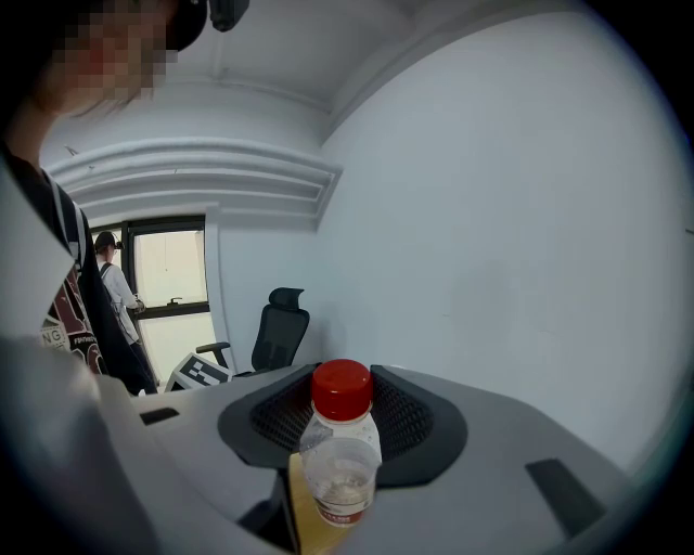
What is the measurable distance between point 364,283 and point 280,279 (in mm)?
832

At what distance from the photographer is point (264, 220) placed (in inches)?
51.01

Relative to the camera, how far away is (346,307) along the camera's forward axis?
49.85 inches

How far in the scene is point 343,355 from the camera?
1.381 meters

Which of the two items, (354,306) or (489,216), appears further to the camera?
(354,306)

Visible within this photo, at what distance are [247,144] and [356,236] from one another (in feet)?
2.997

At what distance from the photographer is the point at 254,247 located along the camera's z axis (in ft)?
4.223

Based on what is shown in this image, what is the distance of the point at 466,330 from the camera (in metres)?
0.570

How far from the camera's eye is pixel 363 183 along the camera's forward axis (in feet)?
3.173

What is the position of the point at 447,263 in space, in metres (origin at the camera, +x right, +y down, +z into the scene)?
(0.428, -0.079, 0.626)

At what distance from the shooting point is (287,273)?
1.495 metres

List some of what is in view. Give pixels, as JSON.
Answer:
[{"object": "bottle", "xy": [343, 429]}]

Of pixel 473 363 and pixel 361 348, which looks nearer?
pixel 473 363

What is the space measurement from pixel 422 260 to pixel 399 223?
9.11 inches

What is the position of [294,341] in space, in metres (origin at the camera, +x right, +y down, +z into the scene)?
(-0.338, 0.391, 1.018)

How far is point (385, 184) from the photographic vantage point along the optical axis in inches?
32.75

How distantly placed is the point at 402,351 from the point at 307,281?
111.6cm

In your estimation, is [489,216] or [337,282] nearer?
[489,216]
